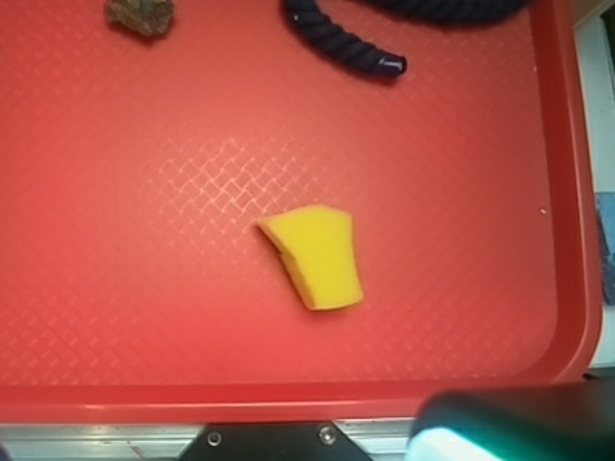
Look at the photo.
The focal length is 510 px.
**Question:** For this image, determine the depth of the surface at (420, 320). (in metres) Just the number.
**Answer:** 0.296

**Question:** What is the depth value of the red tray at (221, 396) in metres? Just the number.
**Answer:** 0.263

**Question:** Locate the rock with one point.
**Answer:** (138, 3)

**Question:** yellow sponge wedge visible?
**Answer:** yep

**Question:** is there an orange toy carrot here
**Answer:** nope

